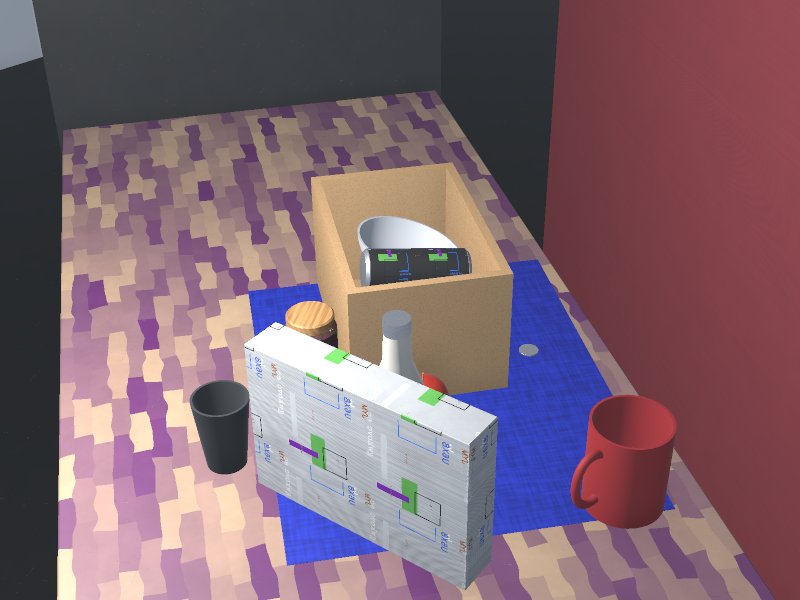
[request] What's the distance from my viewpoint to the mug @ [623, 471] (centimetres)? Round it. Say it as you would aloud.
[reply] One hundred twenty centimetres
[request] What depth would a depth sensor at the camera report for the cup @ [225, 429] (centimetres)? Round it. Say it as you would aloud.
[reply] One hundred twenty-eight centimetres
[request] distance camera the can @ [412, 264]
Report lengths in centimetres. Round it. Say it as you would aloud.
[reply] One hundred forty-one centimetres
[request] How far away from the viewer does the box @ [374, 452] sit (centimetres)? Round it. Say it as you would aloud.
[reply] One hundred sixteen centimetres
